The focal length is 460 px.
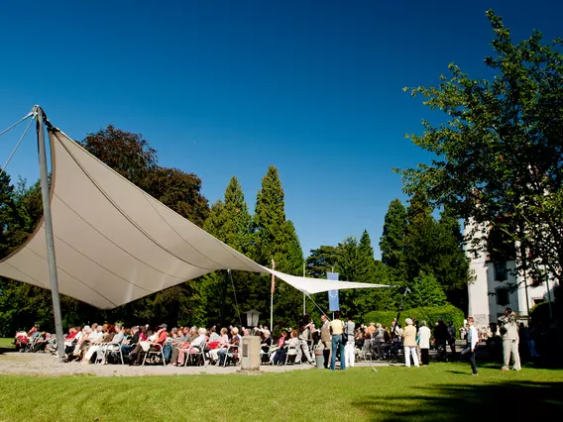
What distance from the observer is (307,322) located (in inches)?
573

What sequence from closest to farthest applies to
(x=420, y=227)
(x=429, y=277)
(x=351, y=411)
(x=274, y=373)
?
(x=351, y=411)
(x=274, y=373)
(x=429, y=277)
(x=420, y=227)

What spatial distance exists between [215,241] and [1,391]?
18.0 feet

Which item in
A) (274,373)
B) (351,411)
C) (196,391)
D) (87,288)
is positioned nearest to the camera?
(351,411)

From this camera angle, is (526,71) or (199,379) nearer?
(199,379)

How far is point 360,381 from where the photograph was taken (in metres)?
7.68

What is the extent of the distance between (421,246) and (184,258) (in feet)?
111

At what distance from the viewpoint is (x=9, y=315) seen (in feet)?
135

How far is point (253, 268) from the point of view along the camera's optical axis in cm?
1233

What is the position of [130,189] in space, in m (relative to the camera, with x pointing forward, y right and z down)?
(9.77, -3.16, -0.44)

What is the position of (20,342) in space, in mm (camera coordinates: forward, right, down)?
(18743, -10411, 5240)

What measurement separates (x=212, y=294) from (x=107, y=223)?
1630 centimetres

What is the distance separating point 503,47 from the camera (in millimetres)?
12644

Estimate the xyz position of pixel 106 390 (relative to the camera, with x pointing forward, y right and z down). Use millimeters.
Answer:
(6088, -2276, 2342)

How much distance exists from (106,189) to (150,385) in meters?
4.81

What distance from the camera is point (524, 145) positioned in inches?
472

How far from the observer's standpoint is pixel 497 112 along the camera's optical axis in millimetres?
12694

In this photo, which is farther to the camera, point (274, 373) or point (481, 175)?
point (481, 175)

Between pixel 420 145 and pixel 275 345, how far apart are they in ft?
25.0

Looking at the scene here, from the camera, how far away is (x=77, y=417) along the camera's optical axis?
4.65 m

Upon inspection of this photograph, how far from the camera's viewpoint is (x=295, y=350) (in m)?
13.1

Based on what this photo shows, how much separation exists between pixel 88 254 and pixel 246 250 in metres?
22.9

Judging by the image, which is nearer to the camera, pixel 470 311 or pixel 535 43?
pixel 535 43
